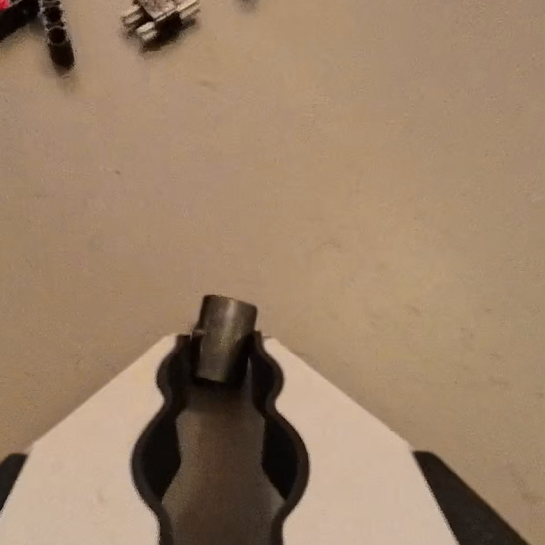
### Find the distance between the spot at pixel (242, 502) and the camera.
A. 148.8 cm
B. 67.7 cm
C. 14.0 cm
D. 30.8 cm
C. 14.0 cm

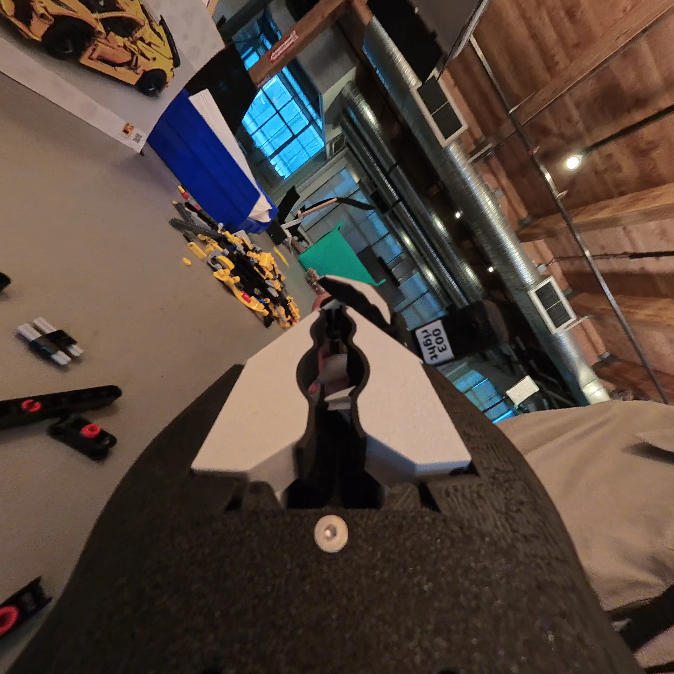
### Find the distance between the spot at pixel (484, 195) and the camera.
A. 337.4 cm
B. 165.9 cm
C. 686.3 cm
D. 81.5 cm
A. 337.4 cm

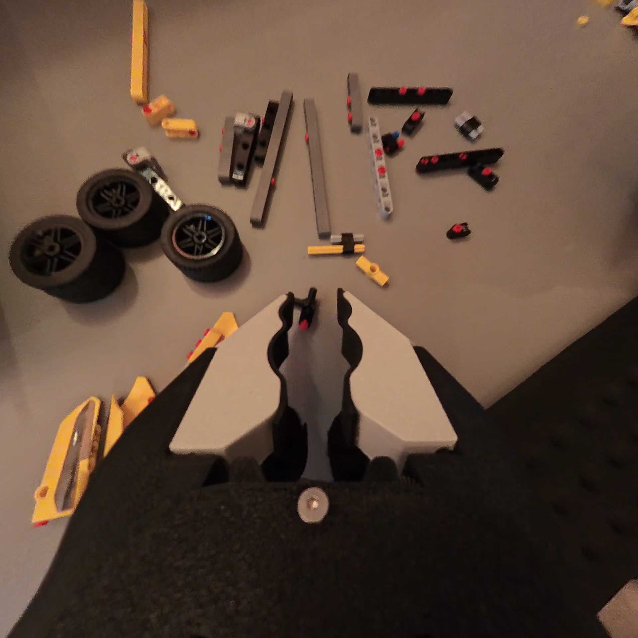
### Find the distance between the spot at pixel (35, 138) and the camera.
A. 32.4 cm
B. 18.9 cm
B. 18.9 cm

